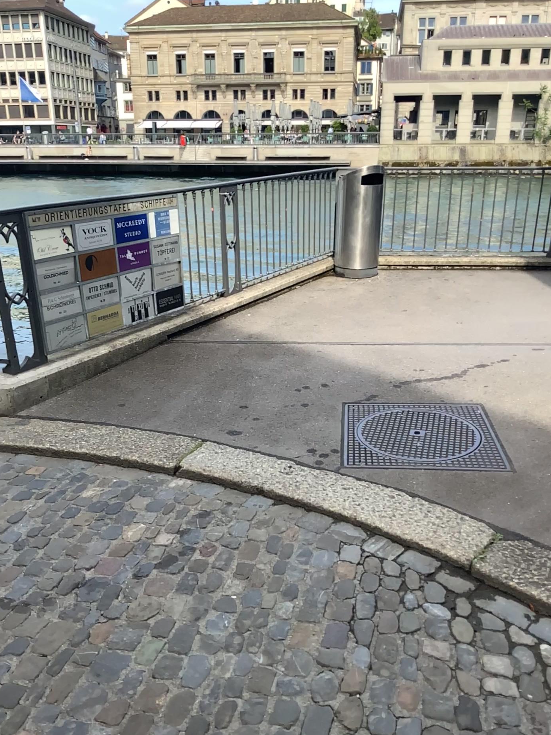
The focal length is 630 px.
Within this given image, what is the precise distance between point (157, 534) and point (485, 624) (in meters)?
1.35

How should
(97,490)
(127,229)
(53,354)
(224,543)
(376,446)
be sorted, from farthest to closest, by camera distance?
(127,229) > (53,354) > (376,446) > (97,490) > (224,543)

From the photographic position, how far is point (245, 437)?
11.5 feet

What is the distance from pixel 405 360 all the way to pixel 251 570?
2.37 metres

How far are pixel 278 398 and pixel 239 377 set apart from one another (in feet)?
1.40

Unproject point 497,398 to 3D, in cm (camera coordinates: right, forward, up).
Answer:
(134, 378, -19)

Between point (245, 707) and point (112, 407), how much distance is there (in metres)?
2.39

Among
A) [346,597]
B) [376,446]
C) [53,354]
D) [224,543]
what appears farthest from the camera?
[53,354]

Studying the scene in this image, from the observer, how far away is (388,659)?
1986 millimetres

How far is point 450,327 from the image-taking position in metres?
4.84

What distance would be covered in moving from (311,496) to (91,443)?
134cm

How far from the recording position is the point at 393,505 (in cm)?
280

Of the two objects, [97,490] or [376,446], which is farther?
[376,446]

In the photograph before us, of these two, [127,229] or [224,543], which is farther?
[127,229]

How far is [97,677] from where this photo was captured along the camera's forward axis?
1.93 m

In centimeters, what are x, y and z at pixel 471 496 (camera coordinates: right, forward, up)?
(88, 283, -58)

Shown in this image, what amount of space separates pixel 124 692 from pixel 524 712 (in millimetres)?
1160

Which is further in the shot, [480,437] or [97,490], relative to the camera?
[480,437]

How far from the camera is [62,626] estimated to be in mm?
2158

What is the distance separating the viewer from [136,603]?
7.43ft

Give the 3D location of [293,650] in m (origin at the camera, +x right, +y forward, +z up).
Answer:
(0.06, 2.03, -0.91)

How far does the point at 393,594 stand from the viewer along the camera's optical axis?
2.28 metres

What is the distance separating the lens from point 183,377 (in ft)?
14.0
